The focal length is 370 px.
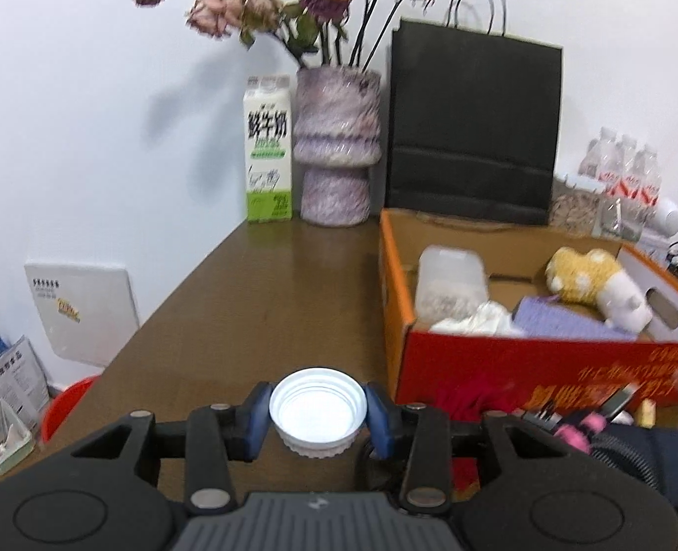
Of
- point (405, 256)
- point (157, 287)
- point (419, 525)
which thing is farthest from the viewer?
point (157, 287)

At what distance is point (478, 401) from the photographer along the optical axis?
0.547 feet

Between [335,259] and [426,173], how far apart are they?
0.197 meters

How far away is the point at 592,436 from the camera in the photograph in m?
0.144

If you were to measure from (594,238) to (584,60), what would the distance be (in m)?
0.399

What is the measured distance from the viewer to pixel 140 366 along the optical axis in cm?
25.5

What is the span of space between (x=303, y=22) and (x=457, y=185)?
33.0cm

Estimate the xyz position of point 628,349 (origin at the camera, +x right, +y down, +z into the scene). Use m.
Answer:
(0.190, 0.044, 0.183)

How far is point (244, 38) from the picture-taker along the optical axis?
0.407m

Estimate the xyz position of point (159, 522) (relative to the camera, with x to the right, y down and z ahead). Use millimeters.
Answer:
(-29, 40, 45)

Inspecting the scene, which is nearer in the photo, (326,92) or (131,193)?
(326,92)

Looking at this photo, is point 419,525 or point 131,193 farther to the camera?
point 131,193

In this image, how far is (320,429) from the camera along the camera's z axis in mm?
125

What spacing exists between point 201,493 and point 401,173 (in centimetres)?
51.8

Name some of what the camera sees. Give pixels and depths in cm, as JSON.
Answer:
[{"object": "mottled purple ceramic vase", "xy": [339, 147], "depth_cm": 50.5}, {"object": "crumpled white tissue", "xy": [476, 319], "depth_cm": 29.1}, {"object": "plain white wall", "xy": [76, 91], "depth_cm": 60.2}, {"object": "white ribbed plastic bottle cap", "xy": [317, 414], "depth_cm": 12.9}, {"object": "dark brown wooden table", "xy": [283, 285], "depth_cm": 38.8}]

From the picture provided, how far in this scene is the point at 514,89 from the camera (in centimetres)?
44.9

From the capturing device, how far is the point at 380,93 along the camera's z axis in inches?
21.70
